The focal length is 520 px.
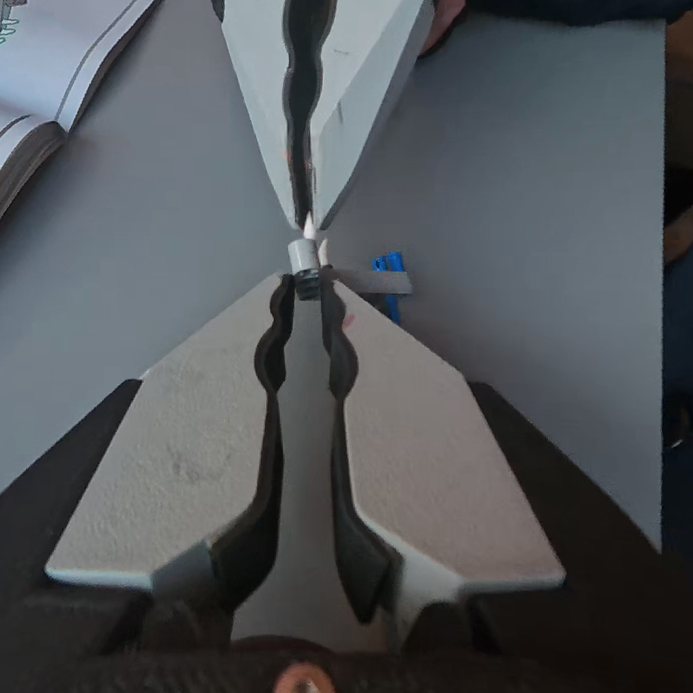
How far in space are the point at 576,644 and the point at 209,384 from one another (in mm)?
65

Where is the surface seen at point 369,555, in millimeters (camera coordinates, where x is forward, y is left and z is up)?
(71, -3, -28)

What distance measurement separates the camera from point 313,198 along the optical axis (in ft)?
0.466

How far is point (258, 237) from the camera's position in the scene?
0.188 meters

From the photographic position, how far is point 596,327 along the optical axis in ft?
0.703

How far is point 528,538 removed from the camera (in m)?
0.071

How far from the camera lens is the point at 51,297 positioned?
15.9 centimetres

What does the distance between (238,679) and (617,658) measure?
0.133 ft

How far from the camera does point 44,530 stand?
6.7 cm

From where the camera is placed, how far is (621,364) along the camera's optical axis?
210mm

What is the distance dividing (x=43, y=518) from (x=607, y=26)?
0.360 metres

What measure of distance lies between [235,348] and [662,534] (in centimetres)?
27.3

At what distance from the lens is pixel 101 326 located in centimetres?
16.0

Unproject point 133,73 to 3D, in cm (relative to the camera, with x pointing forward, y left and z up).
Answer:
(20.2, 8.7, 11.0)

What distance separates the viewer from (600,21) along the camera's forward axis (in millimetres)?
294

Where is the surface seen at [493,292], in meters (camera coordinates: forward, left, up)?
(0.207, -0.055, 0.022)
